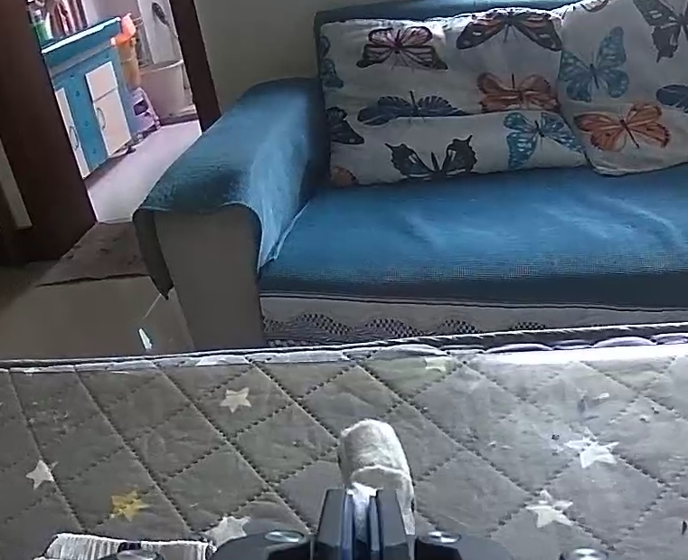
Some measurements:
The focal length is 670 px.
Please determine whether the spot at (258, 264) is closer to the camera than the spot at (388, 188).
yes
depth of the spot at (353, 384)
0.43 m
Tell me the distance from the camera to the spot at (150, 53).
3.89 m
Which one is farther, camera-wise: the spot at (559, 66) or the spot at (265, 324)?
the spot at (559, 66)
